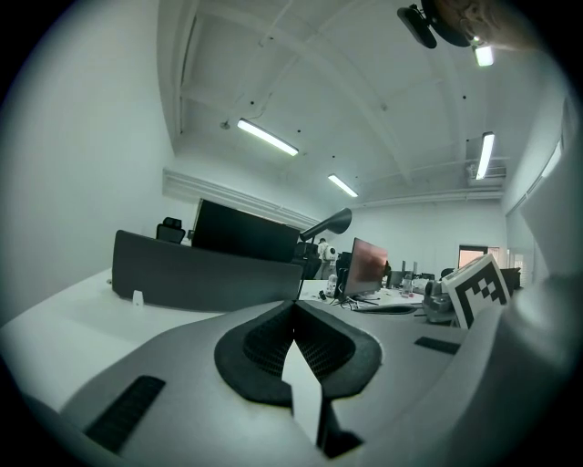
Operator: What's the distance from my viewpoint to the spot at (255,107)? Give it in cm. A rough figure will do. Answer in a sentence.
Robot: The spot at (255,107) lies at roughly 202 centimeters from the camera.
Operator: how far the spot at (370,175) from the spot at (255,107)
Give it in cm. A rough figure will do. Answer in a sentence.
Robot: The Euclidean distance from the spot at (370,175) to the spot at (255,107) measures 333 centimeters.
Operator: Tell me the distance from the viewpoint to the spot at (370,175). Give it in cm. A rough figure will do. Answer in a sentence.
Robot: By my estimate, the spot at (370,175) is 345 centimeters from the camera.
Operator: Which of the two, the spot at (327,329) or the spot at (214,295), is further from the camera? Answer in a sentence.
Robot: Comparing how far the spot at (327,329) and the spot at (214,295) are from the camera, the farther is the spot at (214,295).
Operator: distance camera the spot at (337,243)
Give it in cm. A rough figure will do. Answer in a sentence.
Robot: The image puts the spot at (337,243) at a depth of 467 centimeters.
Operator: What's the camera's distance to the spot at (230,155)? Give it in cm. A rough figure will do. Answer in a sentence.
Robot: The range from the camera to the spot at (230,155) is 305 centimeters.
